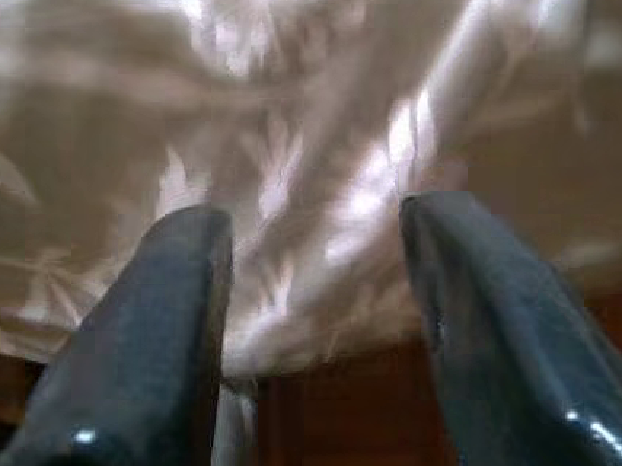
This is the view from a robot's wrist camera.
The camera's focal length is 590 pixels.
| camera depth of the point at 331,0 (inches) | 9.5 |
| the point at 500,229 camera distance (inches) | 3.2 |
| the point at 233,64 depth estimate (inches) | 10.0 |
